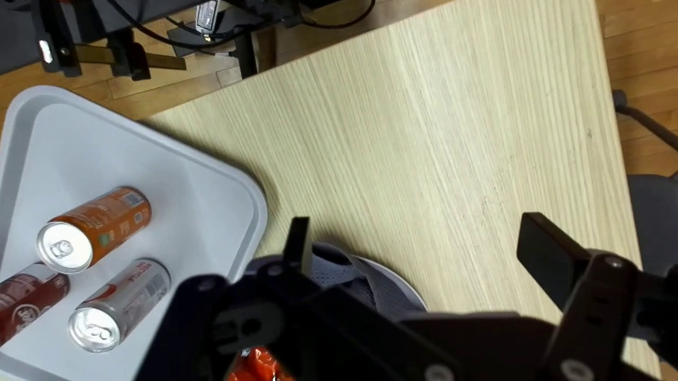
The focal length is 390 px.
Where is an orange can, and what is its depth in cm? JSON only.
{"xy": [83, 233], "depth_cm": 35.5}
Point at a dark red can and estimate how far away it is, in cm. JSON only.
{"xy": [36, 287], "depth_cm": 44.5}
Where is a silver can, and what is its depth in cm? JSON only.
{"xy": [114, 310], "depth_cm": 38.5}
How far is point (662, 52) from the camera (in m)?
1.010
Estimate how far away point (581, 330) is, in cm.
7.8
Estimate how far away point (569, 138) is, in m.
0.410
